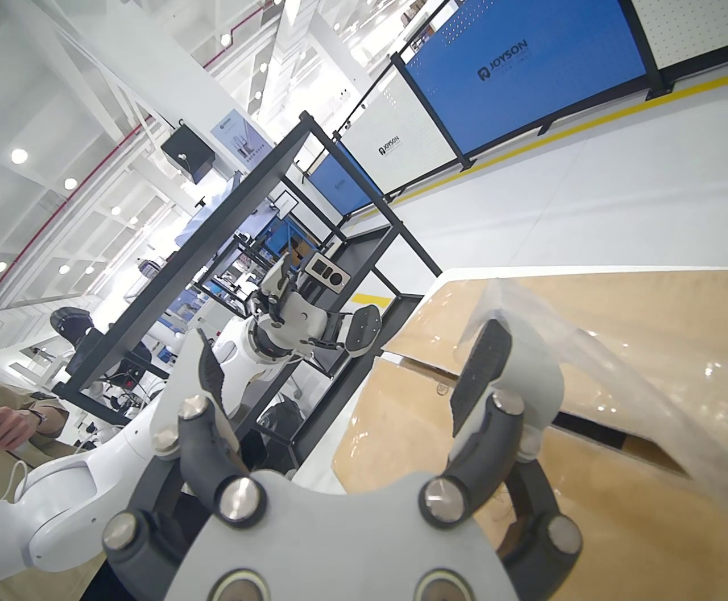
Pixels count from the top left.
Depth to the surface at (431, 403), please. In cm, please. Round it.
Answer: 24 centimeters
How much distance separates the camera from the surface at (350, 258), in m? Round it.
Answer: 0.83 meters
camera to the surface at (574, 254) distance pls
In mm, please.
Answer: 1089 millimeters
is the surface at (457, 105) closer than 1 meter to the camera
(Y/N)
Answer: N
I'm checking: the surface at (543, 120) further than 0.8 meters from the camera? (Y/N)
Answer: Y
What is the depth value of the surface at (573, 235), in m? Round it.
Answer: 1.15 meters
